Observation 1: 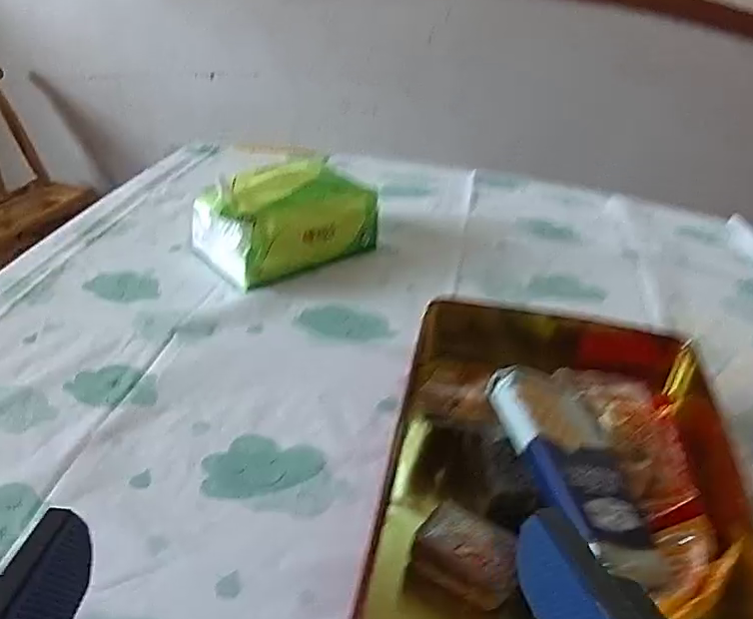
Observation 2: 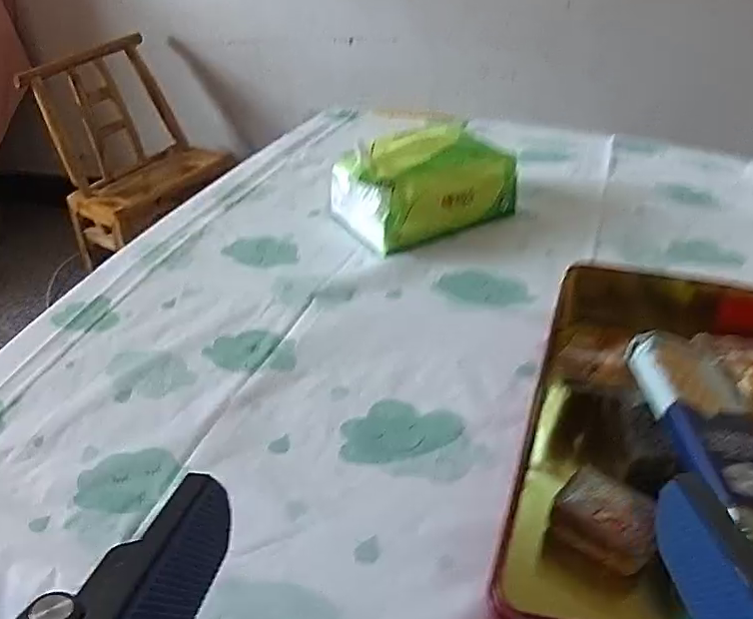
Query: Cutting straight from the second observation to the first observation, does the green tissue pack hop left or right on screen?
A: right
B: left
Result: B
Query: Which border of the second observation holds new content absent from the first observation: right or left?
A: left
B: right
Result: A
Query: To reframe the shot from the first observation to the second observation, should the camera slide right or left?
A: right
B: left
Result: B
